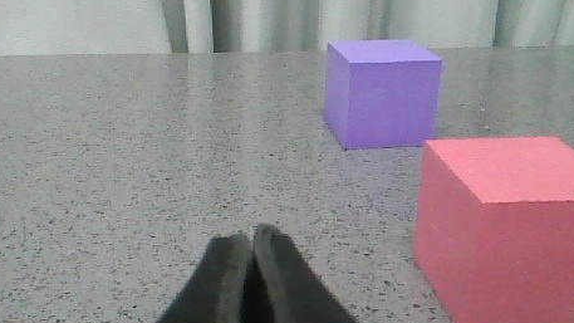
Using a heat-style depth colormap where near is light and far is dark, would the purple block @ (382, 82) or the pink-red block @ (525, 226) be the darker patch? Answer the purple block @ (382, 82) or the pink-red block @ (525, 226).
the purple block
Should the camera pan right to bring the purple block @ (382, 82) to the centre of the shot?
yes
Suppose a cable pulls the pink-red block @ (525, 226) and the purple block @ (382, 82) toward the lens at the same speed. Does the purple block @ (382, 82) arrive first?
no
If the items were numbered upward starting from the bottom of the picture, which of the pink-red block @ (525, 226) or the purple block @ (382, 82) gets the larger number?
the purple block
After a vertical flip of this frame, where would the pink-red block @ (525, 226) appear: left or right?
right
Which way would you flick the pink-red block @ (525, 226), right or left from the camera's view, to shrink its gap to the purple block @ (382, 82)?
left
